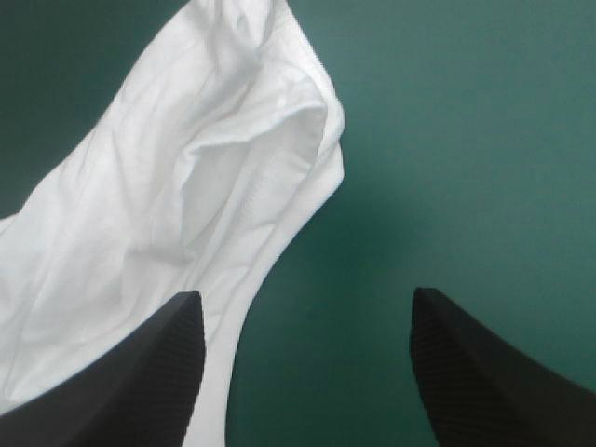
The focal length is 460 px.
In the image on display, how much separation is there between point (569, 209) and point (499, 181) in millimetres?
33

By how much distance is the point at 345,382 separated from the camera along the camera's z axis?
219 mm

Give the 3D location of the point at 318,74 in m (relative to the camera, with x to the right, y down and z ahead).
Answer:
(0.009, -0.056, 0.202)

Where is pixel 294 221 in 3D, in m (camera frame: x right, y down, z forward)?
(-0.001, 0.009, 0.209)

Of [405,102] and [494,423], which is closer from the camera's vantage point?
[494,423]

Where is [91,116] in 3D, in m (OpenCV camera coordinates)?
(-0.095, -0.040, 0.215)

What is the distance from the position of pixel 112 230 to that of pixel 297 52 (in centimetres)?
11.1

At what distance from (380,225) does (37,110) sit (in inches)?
6.62

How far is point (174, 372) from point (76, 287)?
0.398ft

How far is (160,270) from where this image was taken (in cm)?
20.4

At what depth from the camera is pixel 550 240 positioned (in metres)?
0.207

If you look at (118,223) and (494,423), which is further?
(118,223)

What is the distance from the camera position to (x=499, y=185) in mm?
207

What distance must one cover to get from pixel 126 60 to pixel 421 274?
167mm

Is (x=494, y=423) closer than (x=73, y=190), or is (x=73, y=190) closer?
(x=494, y=423)

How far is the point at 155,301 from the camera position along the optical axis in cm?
20.5

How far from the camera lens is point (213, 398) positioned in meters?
0.217

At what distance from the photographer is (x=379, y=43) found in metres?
0.204

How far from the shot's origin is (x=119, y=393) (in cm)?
7.4

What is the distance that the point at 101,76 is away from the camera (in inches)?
8.40

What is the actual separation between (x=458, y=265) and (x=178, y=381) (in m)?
0.148
